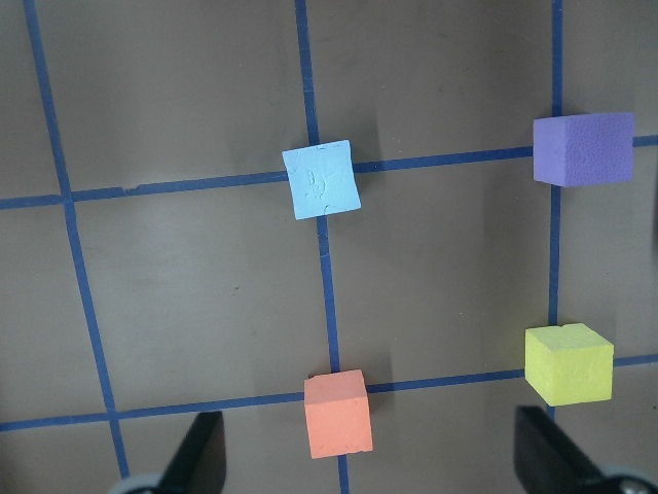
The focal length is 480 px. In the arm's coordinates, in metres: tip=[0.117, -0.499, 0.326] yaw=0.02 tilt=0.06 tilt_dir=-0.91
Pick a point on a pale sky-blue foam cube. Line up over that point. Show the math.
Pale sky-blue foam cube: at (321, 175)
Where the gripper would land: (331, 252)
Gap right in the image ≈ -0.009 m
Gap up in the image ≈ 0.078 m
Image right, in the arm's axes = (cos(yaw), sin(yaw)) = (cos(0.02), sin(0.02)) = (1.000, 0.020)
Image up, in the arm's axes = (-sin(yaw), cos(yaw)) = (-0.020, 1.000)
Move = gap right · image right + gap up · image up = -0.009 · (1.000, 0.020) + 0.078 · (-0.020, 1.000) = (-0.011, 0.078) m
Goal = tip + move = (0.117, -0.499) + (-0.011, 0.078) = (0.106, -0.421) m
Length of the move = √((-0.011)² + 0.078²) = 0.079 m
Lined up before the move (within 0.02 m)? 0.079 ≥ 0.02, so no
